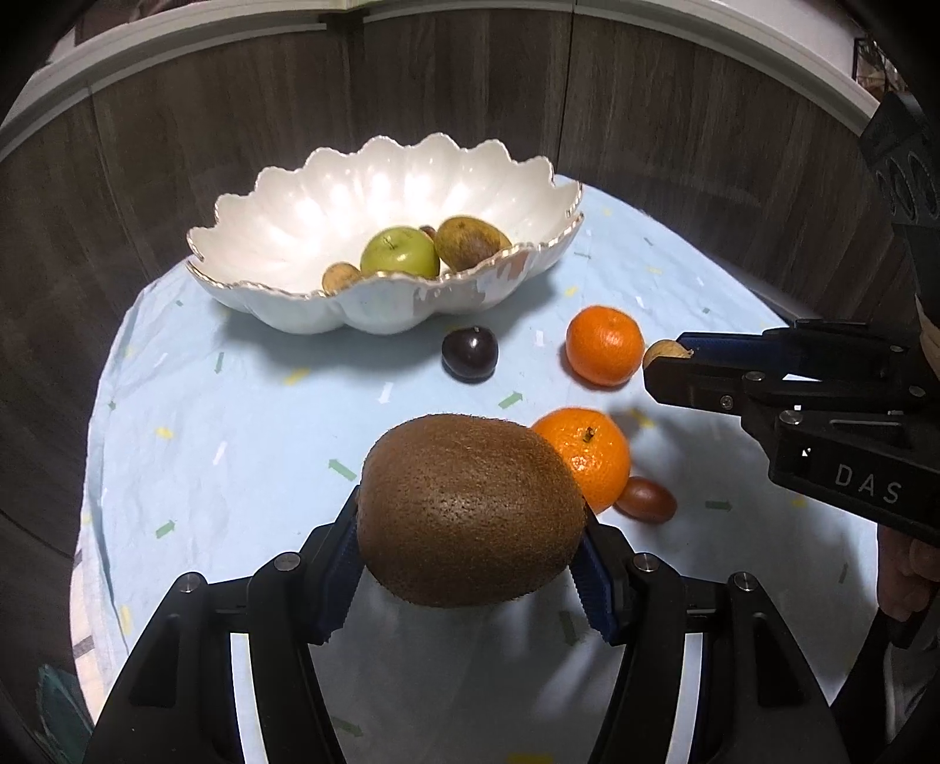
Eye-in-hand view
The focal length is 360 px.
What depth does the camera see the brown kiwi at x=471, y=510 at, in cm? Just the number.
7.4
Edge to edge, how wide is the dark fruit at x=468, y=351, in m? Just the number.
0.029
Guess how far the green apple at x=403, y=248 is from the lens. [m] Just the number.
0.188
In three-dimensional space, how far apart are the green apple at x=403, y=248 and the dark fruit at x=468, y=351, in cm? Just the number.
7.1
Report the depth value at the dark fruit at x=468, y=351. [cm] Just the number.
18.0
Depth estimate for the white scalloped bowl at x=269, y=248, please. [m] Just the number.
0.247
